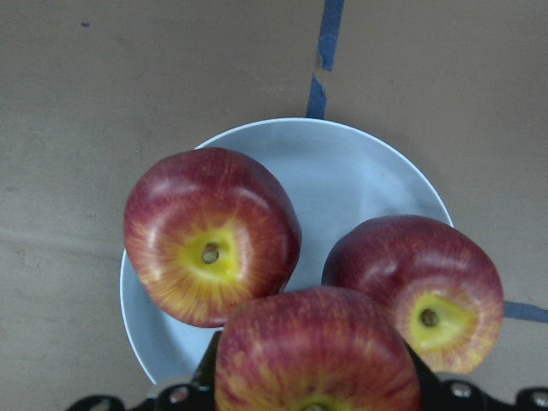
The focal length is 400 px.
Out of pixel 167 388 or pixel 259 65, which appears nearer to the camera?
pixel 167 388

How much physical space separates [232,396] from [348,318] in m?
0.04

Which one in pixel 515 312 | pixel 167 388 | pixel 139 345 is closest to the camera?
pixel 167 388

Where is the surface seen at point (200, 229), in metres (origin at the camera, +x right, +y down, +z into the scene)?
(-0.030, 0.010, 0.151)

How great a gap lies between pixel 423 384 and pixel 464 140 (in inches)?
6.04

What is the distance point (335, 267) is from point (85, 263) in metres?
0.14

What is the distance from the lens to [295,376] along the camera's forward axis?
0.10m

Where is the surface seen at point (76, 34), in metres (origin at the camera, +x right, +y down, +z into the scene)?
(-0.106, -0.088, 0.206)

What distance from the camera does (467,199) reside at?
0.743 feet

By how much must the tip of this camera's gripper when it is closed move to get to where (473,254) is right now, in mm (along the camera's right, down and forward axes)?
(70, -38, 5)

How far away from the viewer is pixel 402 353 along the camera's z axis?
0.373 ft

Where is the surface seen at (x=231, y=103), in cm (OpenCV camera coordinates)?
(-2.6, -5.4, 21.4)

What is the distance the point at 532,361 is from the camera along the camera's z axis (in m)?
0.24

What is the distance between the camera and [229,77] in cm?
21.2

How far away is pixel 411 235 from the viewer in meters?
0.17

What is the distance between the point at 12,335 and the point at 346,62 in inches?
9.67

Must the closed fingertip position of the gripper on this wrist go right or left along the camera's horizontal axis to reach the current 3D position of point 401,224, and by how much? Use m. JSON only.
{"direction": "right", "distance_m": 0.044}

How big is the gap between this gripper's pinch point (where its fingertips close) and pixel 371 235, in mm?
58

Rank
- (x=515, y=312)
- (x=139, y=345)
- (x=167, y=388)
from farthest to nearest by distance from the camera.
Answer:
(x=515, y=312) > (x=139, y=345) > (x=167, y=388)

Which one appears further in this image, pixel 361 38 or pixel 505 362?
pixel 505 362

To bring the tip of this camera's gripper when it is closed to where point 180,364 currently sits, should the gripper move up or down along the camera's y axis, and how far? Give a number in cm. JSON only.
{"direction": "down", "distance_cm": 3.1}

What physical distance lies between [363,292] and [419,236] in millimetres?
33

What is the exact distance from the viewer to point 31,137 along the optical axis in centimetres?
21.3

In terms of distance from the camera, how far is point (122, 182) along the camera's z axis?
0.716 feet

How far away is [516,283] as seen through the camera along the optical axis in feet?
0.77

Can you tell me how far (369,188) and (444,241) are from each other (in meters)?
0.06

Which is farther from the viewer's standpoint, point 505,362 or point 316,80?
point 505,362
